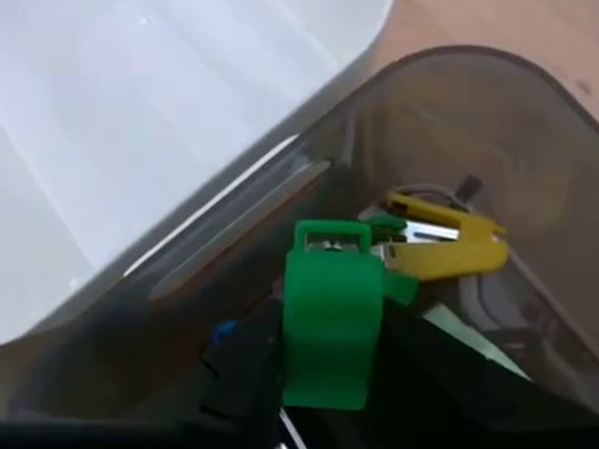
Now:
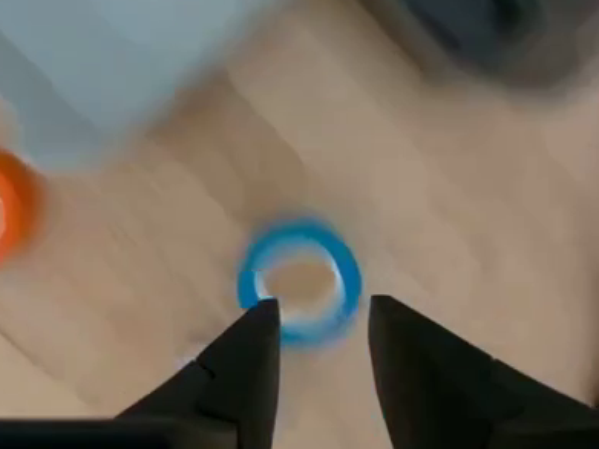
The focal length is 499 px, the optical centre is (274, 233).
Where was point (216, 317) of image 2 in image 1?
out of view
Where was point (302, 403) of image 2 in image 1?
out of view
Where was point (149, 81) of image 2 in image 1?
out of view
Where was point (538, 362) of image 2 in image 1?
out of view
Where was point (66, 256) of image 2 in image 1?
out of view
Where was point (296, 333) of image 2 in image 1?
out of view
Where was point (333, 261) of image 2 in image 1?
out of view
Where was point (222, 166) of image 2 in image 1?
out of view
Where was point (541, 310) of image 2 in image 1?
out of view
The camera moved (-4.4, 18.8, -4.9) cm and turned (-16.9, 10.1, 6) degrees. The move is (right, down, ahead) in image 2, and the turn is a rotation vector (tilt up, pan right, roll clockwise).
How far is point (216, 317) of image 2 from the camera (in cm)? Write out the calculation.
Same point in image 1: out of view, so can't triangulate
Depth ~ 27.7 cm
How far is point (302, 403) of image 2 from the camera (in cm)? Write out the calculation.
Same point in image 1: out of view, so can't triangulate
Depth ~ 28.6 cm
